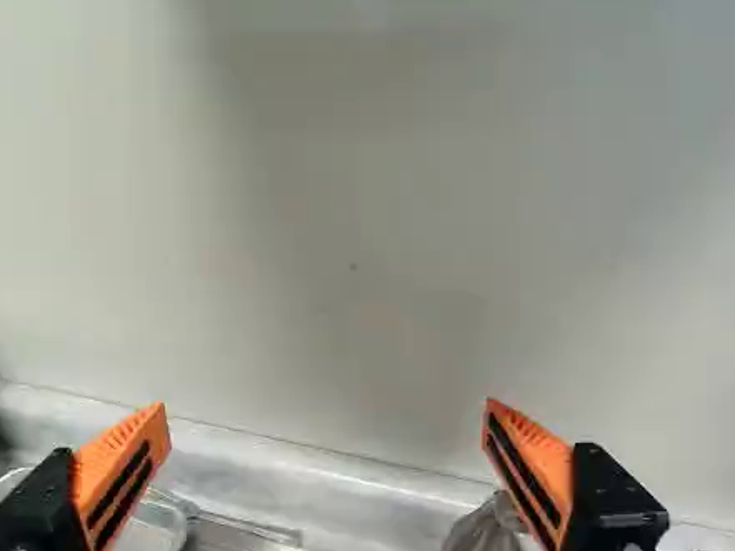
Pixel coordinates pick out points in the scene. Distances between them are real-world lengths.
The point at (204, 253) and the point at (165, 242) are 0.029 m apart.
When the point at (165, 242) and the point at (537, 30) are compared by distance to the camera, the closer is the point at (537, 30).
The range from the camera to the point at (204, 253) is 0.268 m.
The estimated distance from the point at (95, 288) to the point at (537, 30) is 0.333 m.
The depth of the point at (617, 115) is 0.194 m.
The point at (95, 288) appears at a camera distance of 0.304 m.
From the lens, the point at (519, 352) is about 0.270 m away.
